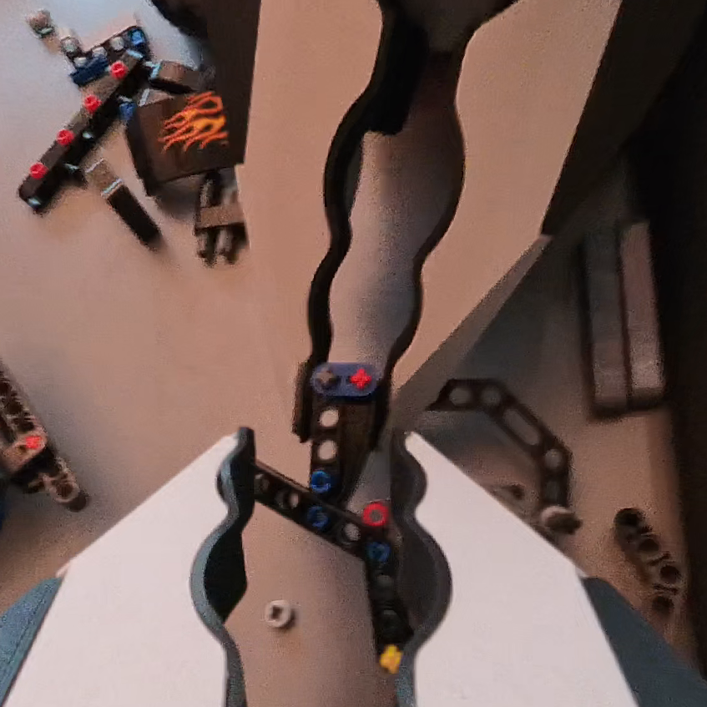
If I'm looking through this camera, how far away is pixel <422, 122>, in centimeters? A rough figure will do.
About 24 cm.

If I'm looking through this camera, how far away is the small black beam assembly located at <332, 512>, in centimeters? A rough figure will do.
About 15 cm.

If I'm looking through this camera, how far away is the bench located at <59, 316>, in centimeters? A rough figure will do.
About 24 cm.

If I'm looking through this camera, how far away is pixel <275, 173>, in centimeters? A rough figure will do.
About 15 cm.

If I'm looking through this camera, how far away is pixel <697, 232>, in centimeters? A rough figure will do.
About 19 cm.

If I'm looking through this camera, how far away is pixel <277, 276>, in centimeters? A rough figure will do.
About 16 cm.

